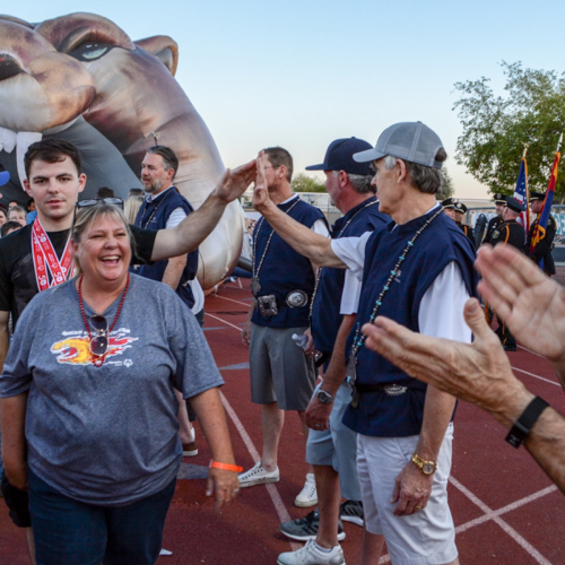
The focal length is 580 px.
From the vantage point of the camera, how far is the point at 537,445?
1246mm

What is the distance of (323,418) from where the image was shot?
2922mm

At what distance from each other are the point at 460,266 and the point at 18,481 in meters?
1.86

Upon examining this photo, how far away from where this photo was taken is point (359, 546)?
343 centimetres

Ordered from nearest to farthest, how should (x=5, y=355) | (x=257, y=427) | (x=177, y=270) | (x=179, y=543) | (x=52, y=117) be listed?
1. (x=5, y=355)
2. (x=179, y=543)
3. (x=177, y=270)
4. (x=257, y=427)
5. (x=52, y=117)

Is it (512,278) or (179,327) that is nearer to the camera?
(512,278)

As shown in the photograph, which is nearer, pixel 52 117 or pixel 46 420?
pixel 46 420

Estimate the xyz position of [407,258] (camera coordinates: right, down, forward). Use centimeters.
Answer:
(48, -9, 222)

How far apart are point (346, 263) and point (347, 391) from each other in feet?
2.13

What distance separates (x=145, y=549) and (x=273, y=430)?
2.03 meters

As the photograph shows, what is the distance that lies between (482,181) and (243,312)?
82.1 ft

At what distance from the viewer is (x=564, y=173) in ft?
97.3

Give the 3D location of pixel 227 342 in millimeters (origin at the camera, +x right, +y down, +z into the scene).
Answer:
(-890, 966, 9344)

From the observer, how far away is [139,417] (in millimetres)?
2041

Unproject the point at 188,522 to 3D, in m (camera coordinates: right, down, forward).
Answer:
(-0.60, 1.53, 3.67)

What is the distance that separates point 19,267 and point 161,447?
1.11m

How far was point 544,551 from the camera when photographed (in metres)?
3.42

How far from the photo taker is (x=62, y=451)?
78.8 inches

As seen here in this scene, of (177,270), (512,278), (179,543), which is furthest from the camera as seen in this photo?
(177,270)

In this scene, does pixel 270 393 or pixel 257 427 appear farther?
pixel 257 427

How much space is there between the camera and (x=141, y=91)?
39.9 ft

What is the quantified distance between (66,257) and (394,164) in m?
1.53

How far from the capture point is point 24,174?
11148 millimetres
